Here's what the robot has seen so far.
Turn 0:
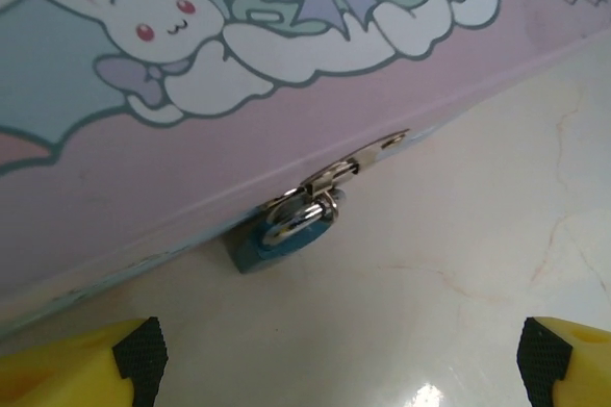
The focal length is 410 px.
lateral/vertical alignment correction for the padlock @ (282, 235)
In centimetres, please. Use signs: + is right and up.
-1.3, +2.3
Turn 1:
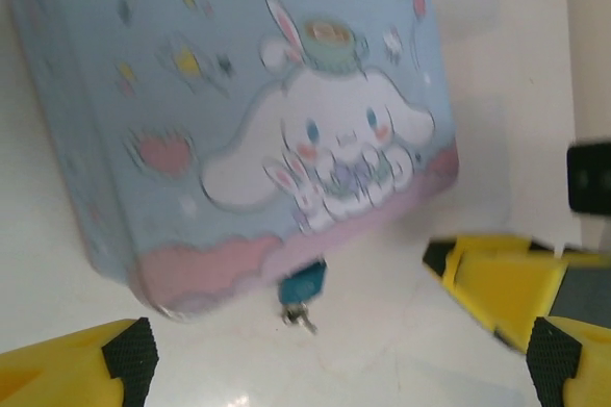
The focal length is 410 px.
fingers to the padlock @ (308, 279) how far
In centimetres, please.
12.2
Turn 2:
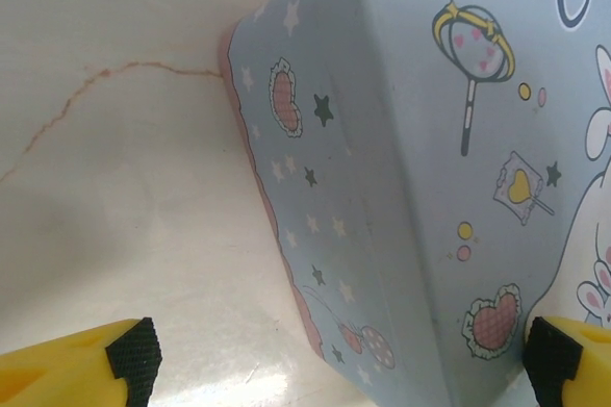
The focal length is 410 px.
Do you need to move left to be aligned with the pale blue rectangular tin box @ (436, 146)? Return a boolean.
false
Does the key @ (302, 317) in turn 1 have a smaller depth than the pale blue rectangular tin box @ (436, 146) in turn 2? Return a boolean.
false
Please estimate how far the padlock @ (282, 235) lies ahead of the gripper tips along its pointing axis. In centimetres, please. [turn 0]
0.8
